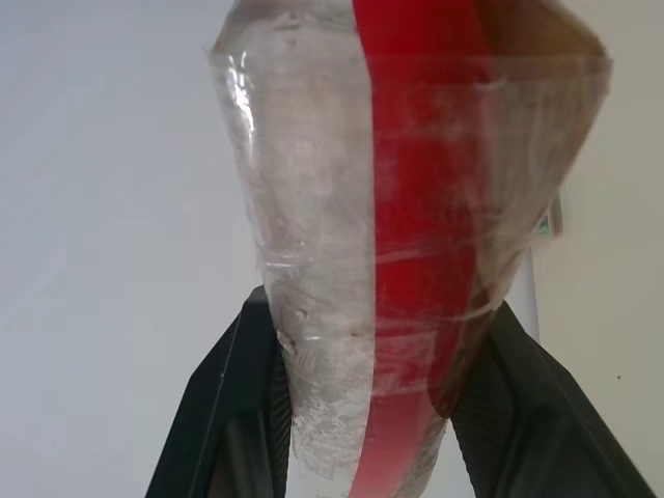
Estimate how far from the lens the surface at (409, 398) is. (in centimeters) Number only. 6.9
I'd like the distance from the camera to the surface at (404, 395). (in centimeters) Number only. 6.9
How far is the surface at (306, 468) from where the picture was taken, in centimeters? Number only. 9.2
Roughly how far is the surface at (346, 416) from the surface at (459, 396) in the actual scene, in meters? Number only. 0.022
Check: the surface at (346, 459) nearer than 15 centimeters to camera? Yes
